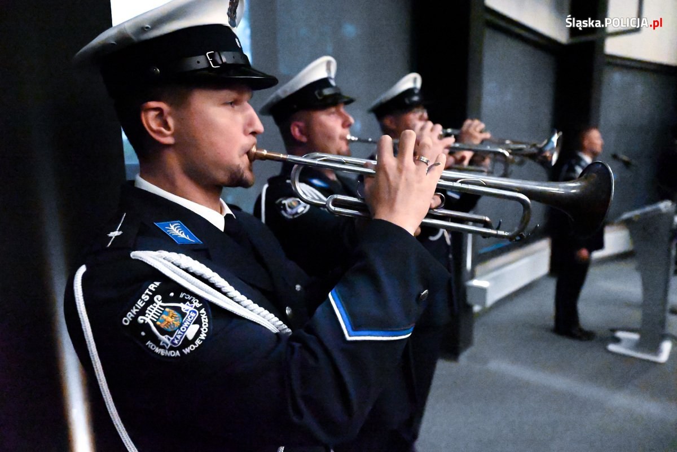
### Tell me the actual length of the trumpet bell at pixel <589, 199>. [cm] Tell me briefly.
Maybe 12.1 cm.

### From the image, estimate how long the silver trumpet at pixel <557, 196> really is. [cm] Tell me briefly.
Around 56.4 cm, longest side.

